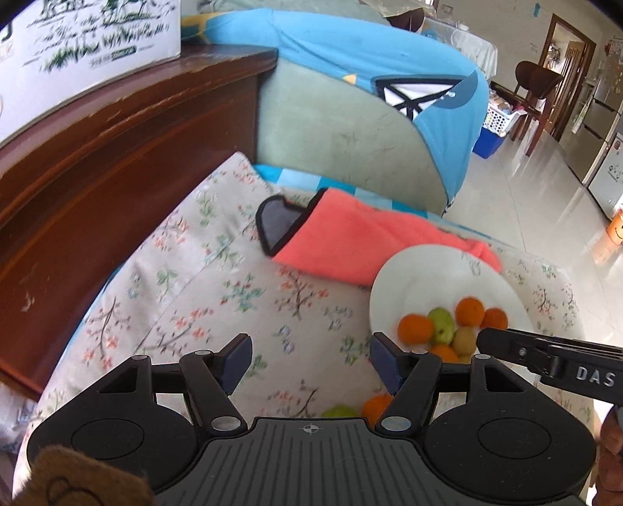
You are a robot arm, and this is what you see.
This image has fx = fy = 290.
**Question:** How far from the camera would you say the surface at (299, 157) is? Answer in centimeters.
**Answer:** It's 43.3 cm away.

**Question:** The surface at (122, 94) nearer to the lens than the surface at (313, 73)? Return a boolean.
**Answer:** true

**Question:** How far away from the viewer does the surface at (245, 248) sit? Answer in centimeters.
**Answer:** 31.1 cm.

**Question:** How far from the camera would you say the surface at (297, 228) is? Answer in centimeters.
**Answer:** That's 28.4 cm.

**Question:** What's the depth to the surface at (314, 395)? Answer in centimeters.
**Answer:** The surface at (314, 395) sits about 21.4 cm away.

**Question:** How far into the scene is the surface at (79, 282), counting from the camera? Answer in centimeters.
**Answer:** 19.0 cm.

